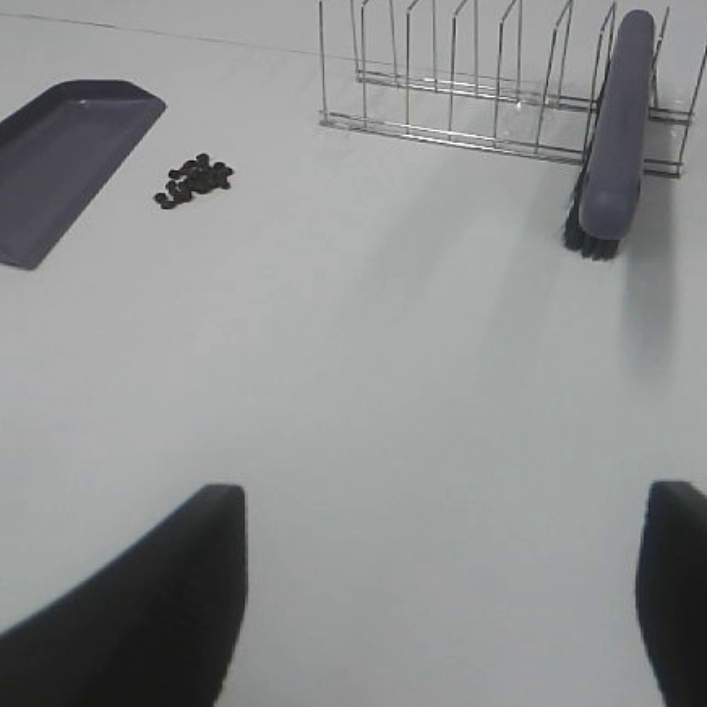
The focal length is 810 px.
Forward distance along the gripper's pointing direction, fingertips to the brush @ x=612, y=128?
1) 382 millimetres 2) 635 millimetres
1
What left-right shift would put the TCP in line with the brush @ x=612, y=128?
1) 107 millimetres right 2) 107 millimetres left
1
